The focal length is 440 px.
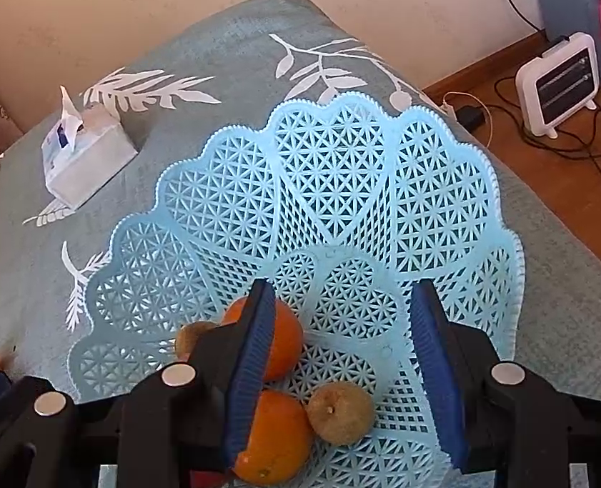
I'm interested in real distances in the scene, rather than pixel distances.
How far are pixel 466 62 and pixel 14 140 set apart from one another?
1.459m

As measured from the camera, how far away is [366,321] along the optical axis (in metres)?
0.197

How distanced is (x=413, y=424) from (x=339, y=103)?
0.151 m

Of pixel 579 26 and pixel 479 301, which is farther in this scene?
pixel 579 26

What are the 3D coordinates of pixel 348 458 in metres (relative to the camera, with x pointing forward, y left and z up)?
(0.159, -0.017, -0.085)

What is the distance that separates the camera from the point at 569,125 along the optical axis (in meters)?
1.088

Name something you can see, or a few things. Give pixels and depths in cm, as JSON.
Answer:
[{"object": "basket", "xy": [344, 158], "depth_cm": 22.4}, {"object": "brown fruit", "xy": [341, 411], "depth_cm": 15.6}, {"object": "small heater", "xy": [558, 86], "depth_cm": 101.5}]

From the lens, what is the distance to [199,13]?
1.037 meters

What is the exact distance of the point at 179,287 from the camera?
0.247 m

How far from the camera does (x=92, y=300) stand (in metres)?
0.222

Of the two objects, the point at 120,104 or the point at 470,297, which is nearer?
the point at 470,297

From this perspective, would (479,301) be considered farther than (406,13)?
No

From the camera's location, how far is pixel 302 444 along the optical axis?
0.159 metres

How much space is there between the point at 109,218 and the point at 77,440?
0.317m

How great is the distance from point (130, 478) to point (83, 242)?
0.338 m

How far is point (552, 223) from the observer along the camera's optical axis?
0.184m

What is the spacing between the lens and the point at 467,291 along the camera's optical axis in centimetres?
15.7

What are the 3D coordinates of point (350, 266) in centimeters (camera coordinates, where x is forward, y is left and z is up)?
(21.9, -2.5, -1.1)
